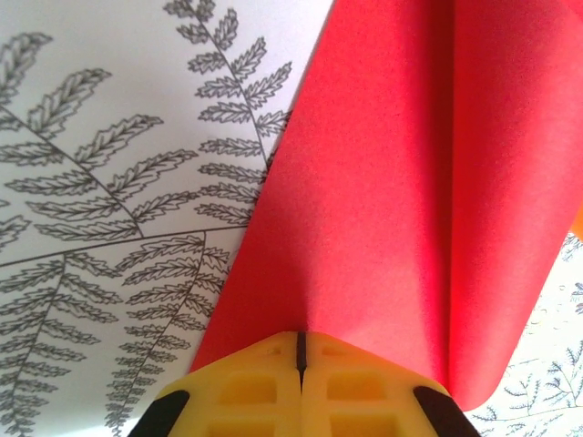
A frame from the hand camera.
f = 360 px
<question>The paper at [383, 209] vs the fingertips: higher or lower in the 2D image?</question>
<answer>Higher.</answer>
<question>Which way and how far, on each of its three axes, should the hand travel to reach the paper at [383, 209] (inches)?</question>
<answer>0.7 inches to the right, 1.5 inches up and 0.3 inches forward.</answer>
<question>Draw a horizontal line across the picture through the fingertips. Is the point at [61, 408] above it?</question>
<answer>No.</answer>
